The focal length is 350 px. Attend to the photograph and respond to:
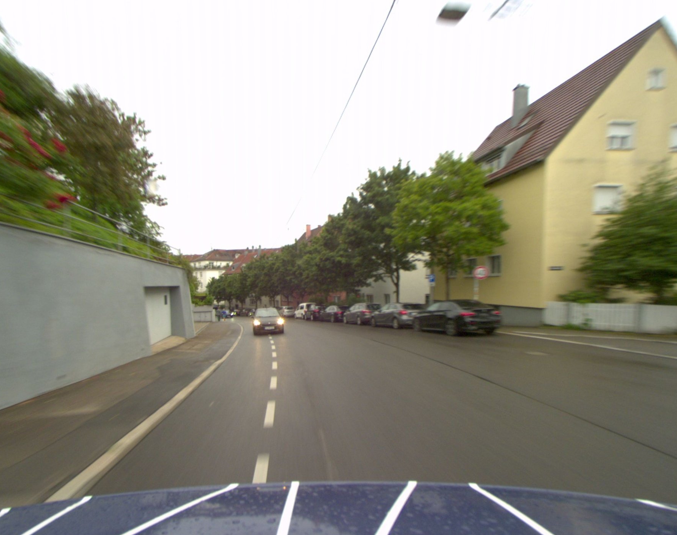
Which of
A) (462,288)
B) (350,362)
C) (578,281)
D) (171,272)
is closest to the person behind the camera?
(350,362)

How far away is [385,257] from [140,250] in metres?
17.1

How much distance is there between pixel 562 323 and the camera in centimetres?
1590

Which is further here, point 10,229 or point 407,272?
point 407,272

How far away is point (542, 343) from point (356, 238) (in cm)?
1319

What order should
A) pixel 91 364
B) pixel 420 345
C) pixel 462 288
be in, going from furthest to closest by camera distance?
pixel 462 288, pixel 420 345, pixel 91 364

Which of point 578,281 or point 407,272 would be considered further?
point 407,272

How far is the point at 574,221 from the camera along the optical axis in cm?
1720

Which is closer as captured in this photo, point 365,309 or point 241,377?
point 241,377

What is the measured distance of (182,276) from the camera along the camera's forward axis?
1525 centimetres

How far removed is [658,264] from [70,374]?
17.6 m

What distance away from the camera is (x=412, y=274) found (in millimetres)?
32740

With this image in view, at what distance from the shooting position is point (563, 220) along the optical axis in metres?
17.1

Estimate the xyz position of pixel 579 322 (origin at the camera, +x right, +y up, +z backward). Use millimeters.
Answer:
(9577, -2320, -15194)

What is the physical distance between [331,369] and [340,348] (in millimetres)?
3632

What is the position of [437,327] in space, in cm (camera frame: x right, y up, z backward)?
(397, -256, -1484)

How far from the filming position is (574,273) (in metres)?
17.2

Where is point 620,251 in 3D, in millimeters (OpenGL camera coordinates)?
(10464, 464, -14731)

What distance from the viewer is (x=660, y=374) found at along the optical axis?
7.59 meters

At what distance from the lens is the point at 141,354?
9.21m

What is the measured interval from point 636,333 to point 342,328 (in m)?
13.2

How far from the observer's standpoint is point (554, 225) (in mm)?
16972

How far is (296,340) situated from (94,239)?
9.12 meters
